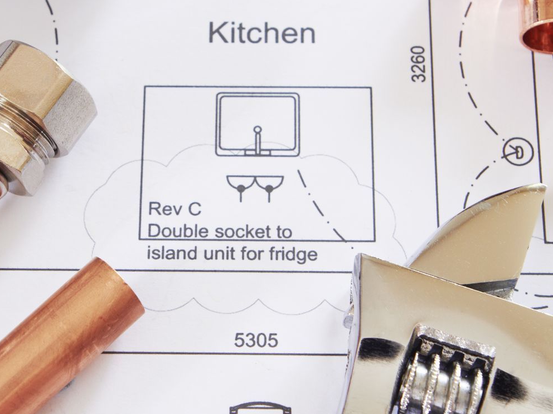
[request] Measure the width of the wrench jaw @ (x=484, y=242) from the image. In centimetres, please. Number only.
[reply] 1.9
[request] For this image, determine the depth of the brass hex nut @ (x=38, y=92). In centimetres, please. Number only.
[reply] 27.0
[request] Tell me the distance between the chrome threaded connector @ (x=21, y=114) and the brass hex nut @ (x=38, y=92). In centimetres, please. Number only.
[reply] 0.6
